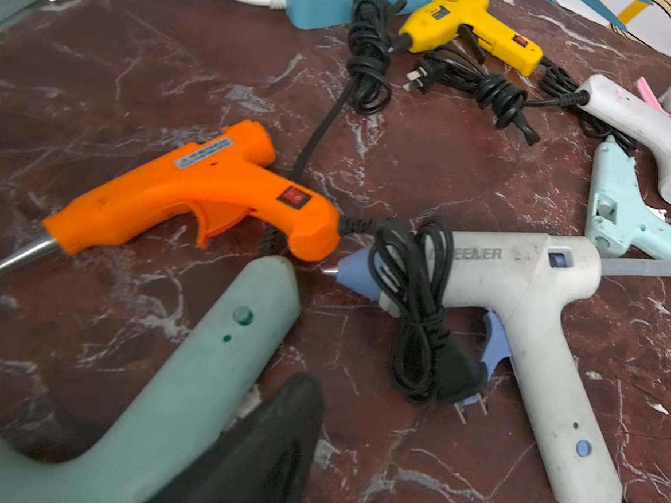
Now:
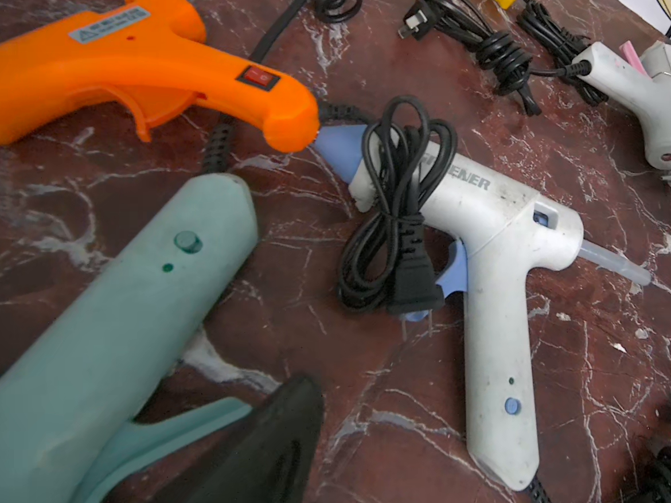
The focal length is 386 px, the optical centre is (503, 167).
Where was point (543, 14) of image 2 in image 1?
[563, 75]
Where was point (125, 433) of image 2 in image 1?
hidden
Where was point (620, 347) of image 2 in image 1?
[661, 408]
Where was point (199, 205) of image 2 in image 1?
[252, 285]
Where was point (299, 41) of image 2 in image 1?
[342, 134]
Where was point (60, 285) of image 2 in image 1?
[156, 354]
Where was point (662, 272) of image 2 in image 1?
out of view
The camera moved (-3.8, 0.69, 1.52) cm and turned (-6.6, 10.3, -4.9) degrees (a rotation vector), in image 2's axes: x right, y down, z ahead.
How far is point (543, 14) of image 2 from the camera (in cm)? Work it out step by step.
Same point in image 1: (563, 75)
Lens distortion: small, but non-square pixels can throw off triangulation
Depth ≈ 35.7 cm
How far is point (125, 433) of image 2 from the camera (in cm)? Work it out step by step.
Same point in image 1: hidden, so can't triangulate
Depth ≈ 12.7 cm
